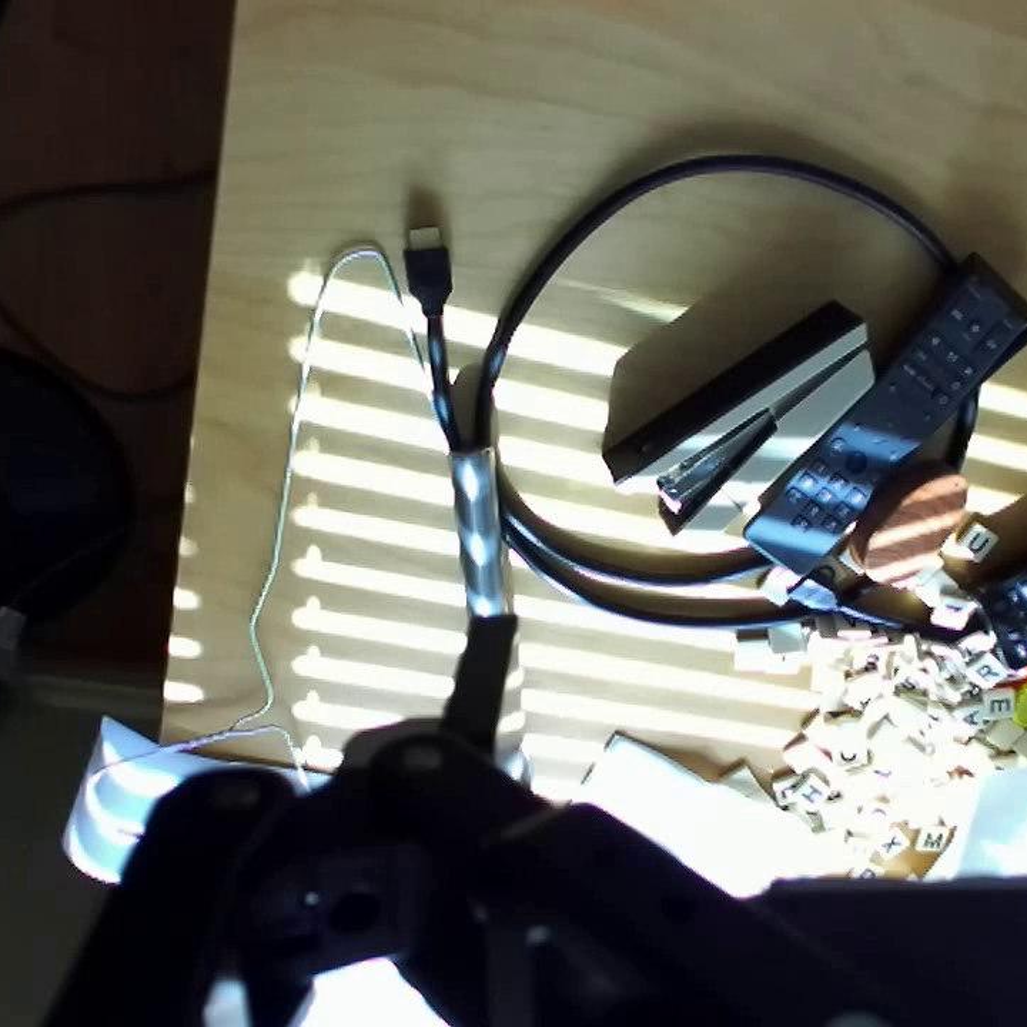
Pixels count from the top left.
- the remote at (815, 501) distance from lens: 535 mm.
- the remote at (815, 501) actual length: 176 mm.
